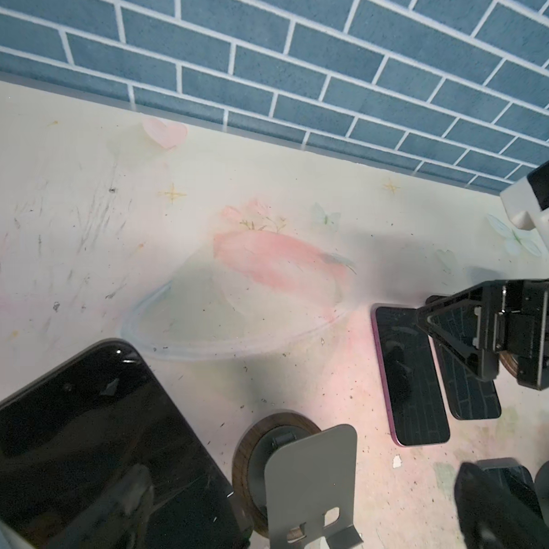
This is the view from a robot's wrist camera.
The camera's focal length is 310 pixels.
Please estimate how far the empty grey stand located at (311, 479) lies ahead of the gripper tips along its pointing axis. 7.5 cm.
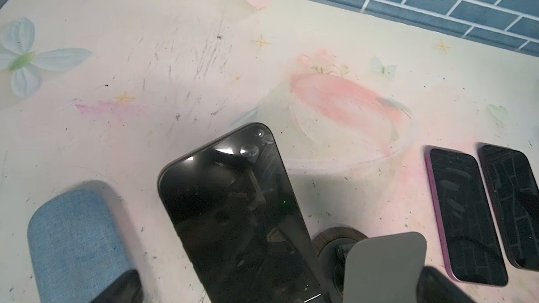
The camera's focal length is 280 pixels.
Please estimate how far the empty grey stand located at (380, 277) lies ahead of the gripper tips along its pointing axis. 7.7 cm.
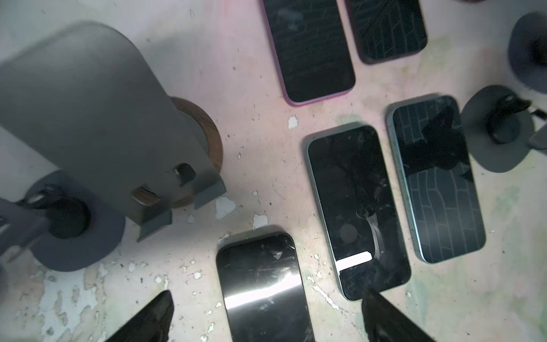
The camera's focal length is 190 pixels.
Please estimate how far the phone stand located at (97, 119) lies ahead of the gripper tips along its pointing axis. 3.9 cm.
